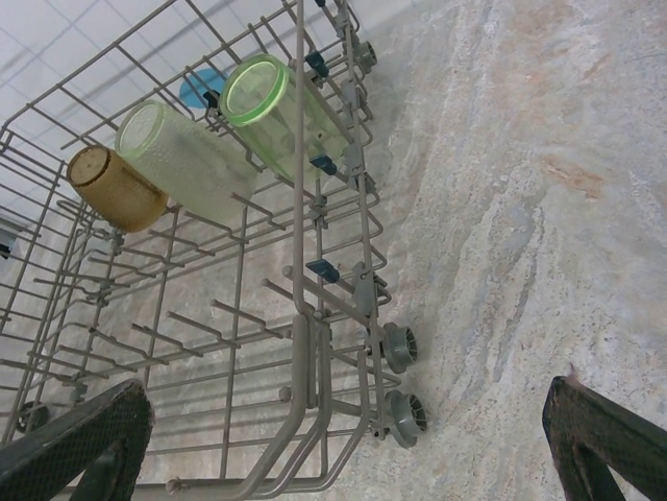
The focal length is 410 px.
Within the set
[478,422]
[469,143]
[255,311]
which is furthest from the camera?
[255,311]

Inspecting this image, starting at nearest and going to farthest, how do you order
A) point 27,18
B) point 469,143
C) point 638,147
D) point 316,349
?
point 316,349
point 638,147
point 469,143
point 27,18

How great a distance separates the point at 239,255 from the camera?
0.443m

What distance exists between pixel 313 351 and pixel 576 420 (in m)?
0.103

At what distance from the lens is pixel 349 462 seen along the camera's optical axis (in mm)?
292

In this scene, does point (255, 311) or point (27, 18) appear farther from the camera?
point (27, 18)

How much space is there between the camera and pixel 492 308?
0.950ft

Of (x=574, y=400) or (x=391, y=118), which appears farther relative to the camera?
(x=391, y=118)

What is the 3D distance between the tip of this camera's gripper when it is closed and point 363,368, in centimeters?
12.6

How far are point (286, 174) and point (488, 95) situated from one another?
0.659 feet

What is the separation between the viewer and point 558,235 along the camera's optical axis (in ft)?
0.947

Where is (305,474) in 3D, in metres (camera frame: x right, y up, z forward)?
(-0.024, -0.167, 0.304)

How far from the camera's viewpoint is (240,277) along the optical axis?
0.429 metres

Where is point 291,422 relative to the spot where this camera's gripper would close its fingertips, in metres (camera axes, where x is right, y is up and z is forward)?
(-0.019, -0.029, 0.057)

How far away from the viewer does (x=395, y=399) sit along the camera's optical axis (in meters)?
0.262

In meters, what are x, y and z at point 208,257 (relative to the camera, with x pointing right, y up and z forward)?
(-0.149, -0.007, 0.472)

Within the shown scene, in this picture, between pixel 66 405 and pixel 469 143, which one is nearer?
pixel 469 143

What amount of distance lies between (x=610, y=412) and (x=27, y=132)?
837 millimetres

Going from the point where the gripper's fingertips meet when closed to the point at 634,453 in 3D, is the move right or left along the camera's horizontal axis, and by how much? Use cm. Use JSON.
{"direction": "right", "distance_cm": 4.6}

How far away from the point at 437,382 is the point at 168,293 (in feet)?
1.101

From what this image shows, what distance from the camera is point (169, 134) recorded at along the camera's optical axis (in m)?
0.337

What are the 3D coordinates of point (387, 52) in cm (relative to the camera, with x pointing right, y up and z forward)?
(5.8, 23.3, 47.8)

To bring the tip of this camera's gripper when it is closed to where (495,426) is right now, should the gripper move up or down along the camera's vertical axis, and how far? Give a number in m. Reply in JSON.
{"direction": "down", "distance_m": 0.076}

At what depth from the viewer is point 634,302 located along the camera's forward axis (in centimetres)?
24.9

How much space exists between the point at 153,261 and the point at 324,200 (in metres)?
0.251

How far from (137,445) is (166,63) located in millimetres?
605

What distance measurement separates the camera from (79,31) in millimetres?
528
